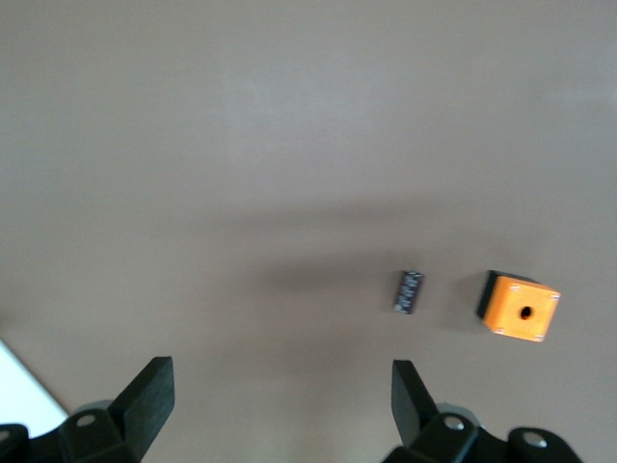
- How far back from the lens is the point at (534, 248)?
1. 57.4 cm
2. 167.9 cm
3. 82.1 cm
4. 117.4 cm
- 1. 57.4 cm
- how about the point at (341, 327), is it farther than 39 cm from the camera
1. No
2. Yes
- 2. Yes
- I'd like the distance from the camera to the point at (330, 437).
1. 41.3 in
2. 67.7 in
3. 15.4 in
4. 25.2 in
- 4. 25.2 in
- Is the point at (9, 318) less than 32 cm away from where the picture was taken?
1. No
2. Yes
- 1. No
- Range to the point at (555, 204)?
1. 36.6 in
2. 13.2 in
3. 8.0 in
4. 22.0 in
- 4. 22.0 in
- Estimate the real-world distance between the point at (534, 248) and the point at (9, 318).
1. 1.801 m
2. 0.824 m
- 2. 0.824 m
